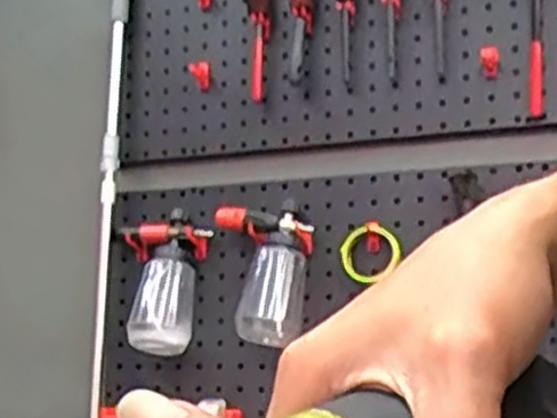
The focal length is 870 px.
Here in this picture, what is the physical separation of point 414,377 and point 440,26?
1.181m

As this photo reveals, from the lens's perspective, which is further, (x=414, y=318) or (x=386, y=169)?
(x=386, y=169)

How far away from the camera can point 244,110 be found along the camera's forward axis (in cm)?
146.6

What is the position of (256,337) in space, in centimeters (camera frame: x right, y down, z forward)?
(-3.5, 20.0, 134.1)

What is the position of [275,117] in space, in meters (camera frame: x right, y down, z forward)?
(-0.006, -0.151, 1.450)

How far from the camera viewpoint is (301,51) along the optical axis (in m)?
1.448

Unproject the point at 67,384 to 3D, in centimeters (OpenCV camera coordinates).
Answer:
(-42.6, 35.5, 172.1)

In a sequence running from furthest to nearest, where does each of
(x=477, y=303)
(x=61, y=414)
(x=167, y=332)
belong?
(x=61, y=414), (x=167, y=332), (x=477, y=303)

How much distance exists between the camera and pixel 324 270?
54.54 inches

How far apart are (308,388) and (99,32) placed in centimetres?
153.2

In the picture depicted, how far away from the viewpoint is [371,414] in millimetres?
273

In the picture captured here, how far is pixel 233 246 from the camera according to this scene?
4.732 feet

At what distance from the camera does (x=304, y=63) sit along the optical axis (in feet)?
4.739

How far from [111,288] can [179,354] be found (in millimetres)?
168

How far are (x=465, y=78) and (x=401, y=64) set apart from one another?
0.334ft

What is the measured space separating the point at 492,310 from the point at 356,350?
4.7cm

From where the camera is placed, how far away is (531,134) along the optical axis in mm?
1335

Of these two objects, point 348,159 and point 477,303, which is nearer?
point 477,303

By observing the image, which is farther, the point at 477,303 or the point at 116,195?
the point at 116,195

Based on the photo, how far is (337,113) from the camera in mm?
1428

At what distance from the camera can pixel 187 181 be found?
1471 mm

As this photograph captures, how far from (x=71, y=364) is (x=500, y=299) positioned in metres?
1.558

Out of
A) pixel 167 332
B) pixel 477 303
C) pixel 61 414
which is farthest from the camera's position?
pixel 61 414
